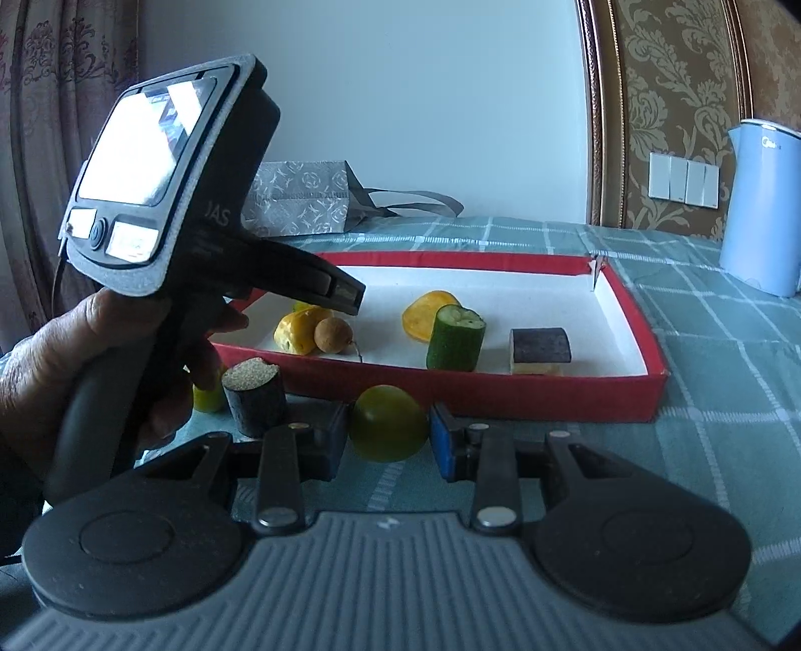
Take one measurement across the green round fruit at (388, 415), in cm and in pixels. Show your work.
Real span ≈ 3.0 cm
Opposite edges: (388, 385), (388, 462)
Apparent span = 462 - 385 = 77 px
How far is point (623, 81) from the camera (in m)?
0.490
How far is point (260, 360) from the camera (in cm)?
20.9
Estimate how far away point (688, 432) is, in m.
0.159
